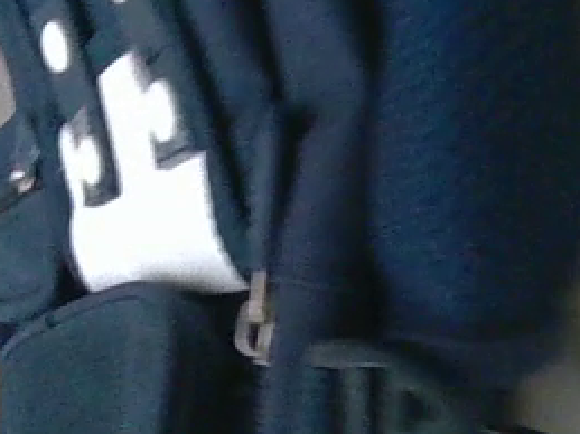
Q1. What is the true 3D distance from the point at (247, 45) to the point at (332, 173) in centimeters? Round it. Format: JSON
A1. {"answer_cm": 4}

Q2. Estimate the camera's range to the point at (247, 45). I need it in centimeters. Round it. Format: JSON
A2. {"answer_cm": 16}

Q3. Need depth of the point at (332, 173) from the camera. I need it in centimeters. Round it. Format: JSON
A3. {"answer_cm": 13}

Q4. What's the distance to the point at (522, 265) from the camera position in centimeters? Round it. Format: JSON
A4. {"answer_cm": 11}

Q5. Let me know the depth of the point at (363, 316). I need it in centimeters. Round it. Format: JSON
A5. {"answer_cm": 13}

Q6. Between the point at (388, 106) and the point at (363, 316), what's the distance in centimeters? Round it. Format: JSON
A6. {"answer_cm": 3}

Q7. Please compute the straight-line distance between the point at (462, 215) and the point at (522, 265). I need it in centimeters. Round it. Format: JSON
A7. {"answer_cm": 1}

